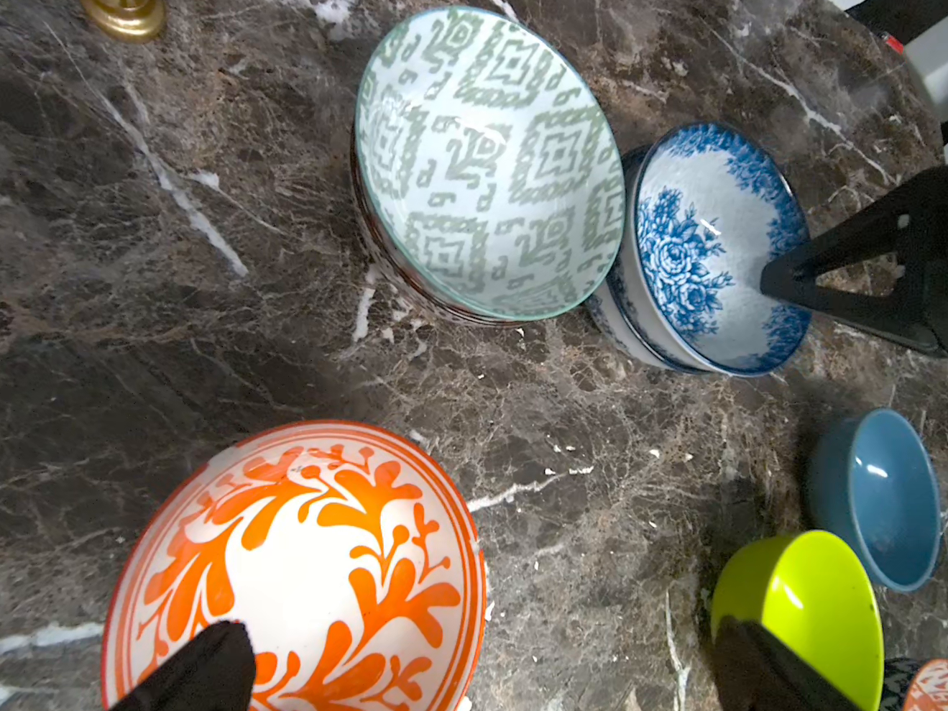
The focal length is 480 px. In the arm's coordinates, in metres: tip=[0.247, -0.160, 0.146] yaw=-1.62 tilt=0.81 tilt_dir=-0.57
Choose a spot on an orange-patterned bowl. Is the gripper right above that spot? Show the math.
Orange-patterned bowl: pixel (315, 536)
Spot straight below the gripper: (349, 560)
Error right in the image ≈ -0.014 m
Error up in the image ≈ 0.009 m
Image right, in the arm's axes = (cos(yaw), sin(yaw)) = (cos(-1.62), sin(-1.62)) = (-0.049, -0.999)
Image up, in the arm's axes = (-sin(yaw), cos(yaw)) = (0.999, -0.049)
Move = error right * image right + error up * image up = -0.014 * (-0.049, -0.999) + 0.009 * (0.999, -0.049) = (0.010, 0.014) m
New position = tip + move = (0.247, -0.160) + (0.010, 0.014) = (0.257, -0.146) m
Length of the move = sqrt(0.010^2 + 0.014^2) = 0.017 m
Lined up (within 0.02 m)? 0.017 < 0.02, so yes
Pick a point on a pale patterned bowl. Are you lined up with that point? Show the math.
Pale patterned bowl: pixel (491, 174)
Spot straight below the gripper: (349, 560)
Error right in the image ≈ 0.054 m
Error up in the image ≈ 0.166 m
Image right, in the arm's axes = (cos(yaw), sin(yaw)) = (cos(-1.62), sin(-1.62)) = (-0.049, -0.999)
Image up, in the arm's axes = (-sin(yaw), cos(yaw)) = (0.999, -0.049)
Move = error right * image right + error up * image up = 0.054 * (-0.049, -0.999) + 0.166 * (0.999, -0.049) = (0.163, -0.062) m
New position = tip + move = (0.247, -0.160) + (0.163, -0.062) = (0.410, -0.222) m
Length of the move = sqrt(0.163^2 + (-0.062)^2) = 0.174 m
Lined up (within 0.02 m)? 0.174 >= 0.02, so no
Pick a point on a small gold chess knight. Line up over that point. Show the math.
Small gold chess knight: pixel (123, 3)
Spot straight below the gripper: (349, 560)
Error right in the image ≈ -0.100 m
Error up in the image ≈ 0.202 m
Image right, in the arm's axes = (cos(yaw), sin(yaw)) = (cos(-1.62), sin(-1.62)) = (-0.049, -0.999)
Image up, in the arm's axes = (-sin(yaw), cos(yaw)) = (0.999, -0.049)
Move = error right * image right + error up * image up = -0.100 * (-0.049, -0.999) + 0.202 * (0.999, -0.049) = (0.207, 0.090) m
New position = tip + move = (0.247, -0.160) + (0.207, 0.090) = (0.454, -0.070) m
Length of the move = sqrt(0.207^2 + 0.090^2) = 0.226 m
Lined up already (within 0.02 m)? 0.226 >= 0.02, so no
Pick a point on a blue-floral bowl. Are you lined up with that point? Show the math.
Blue-floral bowl: pixel (717, 218)
Spot straight below the gripper: (349, 560)
Error right in the image ≈ 0.184 m
Error up in the image ≈ 0.162 m
Image right, in the arm's axes = (cos(yaw), sin(yaw)) = (cos(-1.62), sin(-1.62)) = (-0.049, -0.999)
Image up, in the arm's axes = (-sin(yaw), cos(yaw)) = (0.999, -0.049)
Move = error right * image right + error up * image up = 0.184 * (-0.049, -0.999) + 0.162 * (0.999, -0.049) = (0.153, -0.192) m
New position = tip + move = (0.247, -0.160) + (0.153, -0.192) = (0.400, -0.352) m
Length of the move = sqrt(0.153^2 + (-0.192)^2) = 0.246 m
Lined up (within 0.02 m)? 0.246 >= 0.02, so no
